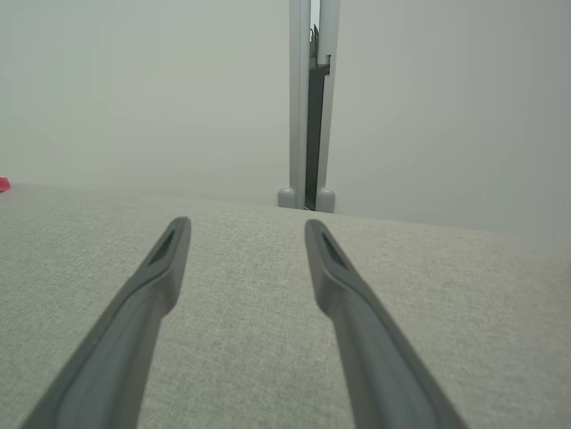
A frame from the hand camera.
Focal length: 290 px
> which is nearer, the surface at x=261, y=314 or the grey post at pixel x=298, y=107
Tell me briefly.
the surface at x=261, y=314
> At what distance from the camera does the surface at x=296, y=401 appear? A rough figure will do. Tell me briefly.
Depth: 129 mm.
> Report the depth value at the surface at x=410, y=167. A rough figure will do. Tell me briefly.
588 mm or so.
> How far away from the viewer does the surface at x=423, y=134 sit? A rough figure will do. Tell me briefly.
Depth: 558 mm.
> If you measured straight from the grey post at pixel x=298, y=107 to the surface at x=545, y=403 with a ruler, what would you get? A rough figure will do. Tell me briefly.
It's about 538 mm.
